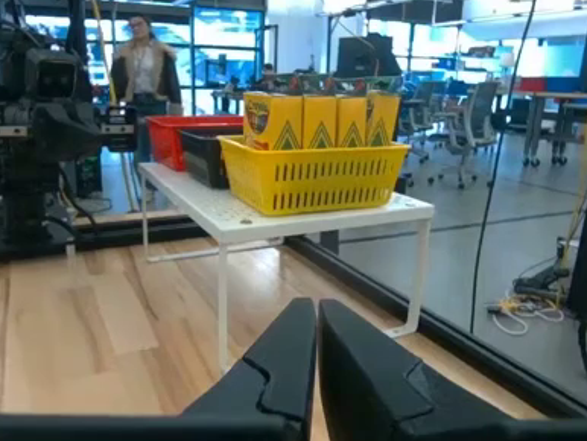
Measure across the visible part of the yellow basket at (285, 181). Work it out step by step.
Actual span ≈ 15.6 cm
Opposite edges: (228, 175), (394, 181)
Span in the image = sqrt((394 - 228)^2 + (181 - 175)^2) = 166 px
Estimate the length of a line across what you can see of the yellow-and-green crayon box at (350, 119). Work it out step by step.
Actual span ≈ 4.2 cm
Opposite edges: (350, 98), (350, 146)
Span in the image = 146 - 98 = 48 px
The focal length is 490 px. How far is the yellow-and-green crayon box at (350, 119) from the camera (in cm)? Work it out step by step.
Depth = focal length * actual span / span in the image = 490 * 4.2 / 48 = 42.9 cm
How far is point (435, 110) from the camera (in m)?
4.743
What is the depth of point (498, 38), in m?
4.540
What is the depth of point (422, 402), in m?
0.061
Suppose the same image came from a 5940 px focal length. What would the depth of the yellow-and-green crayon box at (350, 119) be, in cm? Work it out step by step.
Depth = focal length * actual span / span in the image = 5940 * 4.2 / 48 = 519.8 cm
